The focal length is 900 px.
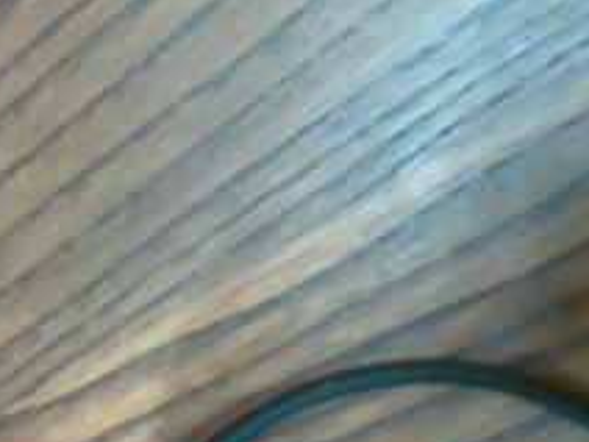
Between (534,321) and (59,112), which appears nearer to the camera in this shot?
(534,321)

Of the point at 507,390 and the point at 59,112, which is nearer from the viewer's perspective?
the point at 507,390

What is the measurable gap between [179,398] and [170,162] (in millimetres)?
41

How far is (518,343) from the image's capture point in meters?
0.140

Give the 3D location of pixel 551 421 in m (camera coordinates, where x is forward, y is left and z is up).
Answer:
(0.139, -0.041, -0.032)

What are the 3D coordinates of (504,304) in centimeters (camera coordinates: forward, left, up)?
(14.1, -3.4, -1.3)

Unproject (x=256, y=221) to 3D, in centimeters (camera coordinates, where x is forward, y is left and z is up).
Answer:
(15.3, 0.6, 0.0)

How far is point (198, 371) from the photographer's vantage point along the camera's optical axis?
0.517ft

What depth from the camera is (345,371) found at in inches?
5.88

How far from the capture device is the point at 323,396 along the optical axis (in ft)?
0.494

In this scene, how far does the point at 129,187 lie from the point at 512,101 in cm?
6.7

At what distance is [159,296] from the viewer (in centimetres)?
15.9

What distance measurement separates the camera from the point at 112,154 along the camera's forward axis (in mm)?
161

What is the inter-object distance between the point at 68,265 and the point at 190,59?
4.3 centimetres

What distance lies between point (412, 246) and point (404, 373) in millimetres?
21

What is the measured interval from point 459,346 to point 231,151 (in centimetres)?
5.0

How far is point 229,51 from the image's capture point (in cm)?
15.4

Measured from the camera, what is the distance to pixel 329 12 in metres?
0.148

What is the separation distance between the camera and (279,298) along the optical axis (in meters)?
0.153

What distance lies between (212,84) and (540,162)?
5.6cm
